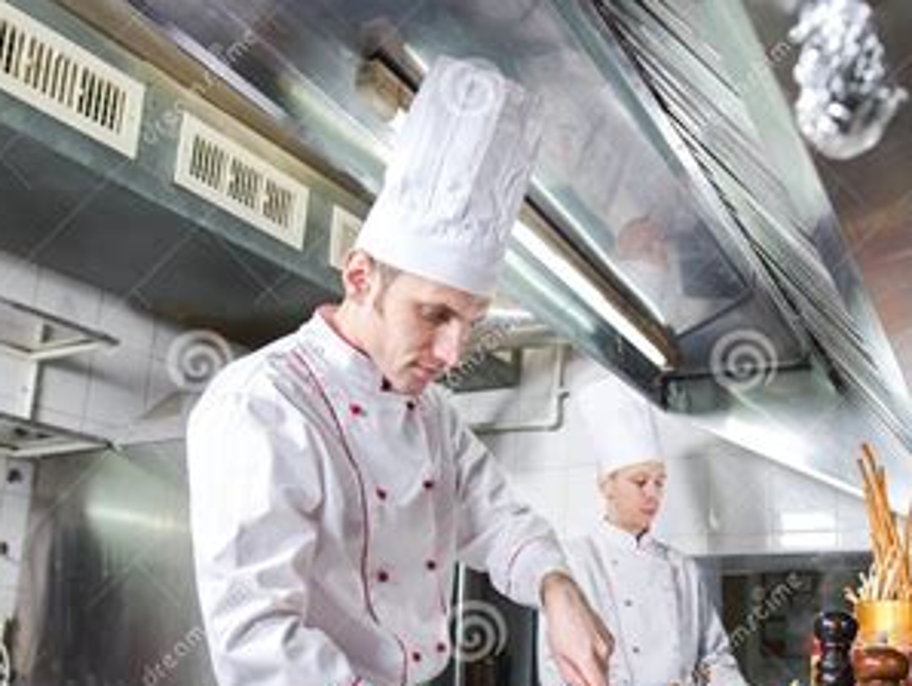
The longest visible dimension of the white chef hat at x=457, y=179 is 0.31m.
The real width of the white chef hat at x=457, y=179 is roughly 0.19m.
